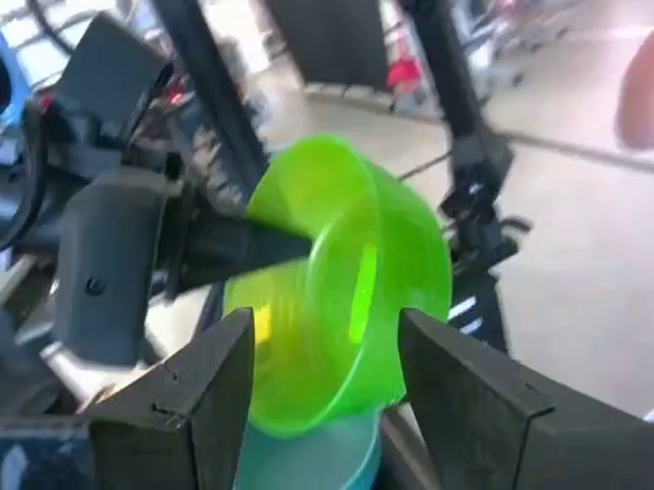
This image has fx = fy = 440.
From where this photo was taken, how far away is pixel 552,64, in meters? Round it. Its depth is about 4.09 m.
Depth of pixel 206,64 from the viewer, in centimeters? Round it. Around 39 cm.
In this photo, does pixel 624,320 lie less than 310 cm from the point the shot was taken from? yes
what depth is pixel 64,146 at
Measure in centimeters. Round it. I'd say 18 cm.
